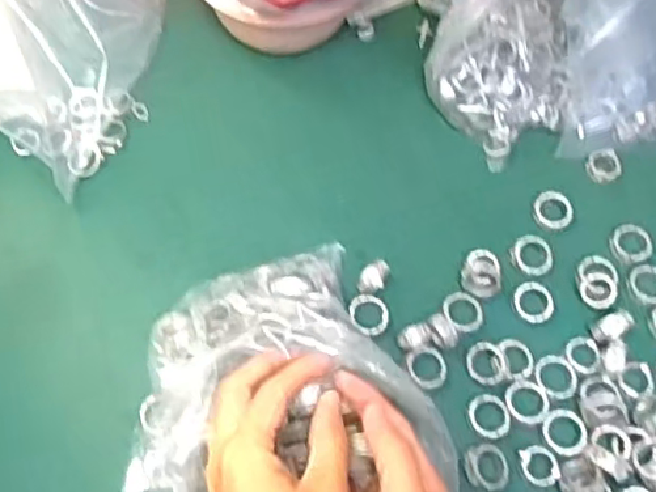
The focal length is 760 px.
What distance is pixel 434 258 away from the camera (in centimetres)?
56.5

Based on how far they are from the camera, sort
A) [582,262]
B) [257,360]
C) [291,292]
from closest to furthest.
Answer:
[257,360] → [291,292] → [582,262]

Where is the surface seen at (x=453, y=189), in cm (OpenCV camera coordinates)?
(9.3, -4.6, 58.9)

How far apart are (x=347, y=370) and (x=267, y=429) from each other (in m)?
0.059

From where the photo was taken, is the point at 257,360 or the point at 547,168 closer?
the point at 257,360

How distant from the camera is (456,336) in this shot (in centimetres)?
52.5

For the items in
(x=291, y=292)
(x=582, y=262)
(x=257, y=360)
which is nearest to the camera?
(x=257, y=360)

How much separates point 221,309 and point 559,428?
0.234 metres

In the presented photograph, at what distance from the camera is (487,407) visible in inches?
20.46

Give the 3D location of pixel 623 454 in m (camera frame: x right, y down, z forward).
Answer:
(0.179, 0.125, 0.509)

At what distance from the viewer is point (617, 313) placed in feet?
1.753

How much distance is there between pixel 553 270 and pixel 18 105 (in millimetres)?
418

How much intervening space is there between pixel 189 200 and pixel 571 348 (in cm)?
28.7

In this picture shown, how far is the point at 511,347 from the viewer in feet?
1.756

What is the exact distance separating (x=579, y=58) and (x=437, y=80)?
4.26 inches

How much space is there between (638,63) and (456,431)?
12.38 inches

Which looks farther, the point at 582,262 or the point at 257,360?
the point at 582,262

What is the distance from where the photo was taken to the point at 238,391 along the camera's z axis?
0.390 meters

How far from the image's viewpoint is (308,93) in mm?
606

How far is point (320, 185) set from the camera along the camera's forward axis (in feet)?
1.918

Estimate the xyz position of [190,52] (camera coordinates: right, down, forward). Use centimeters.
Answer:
(-11.4, -15.9, 59.8)

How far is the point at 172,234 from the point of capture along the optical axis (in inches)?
22.11
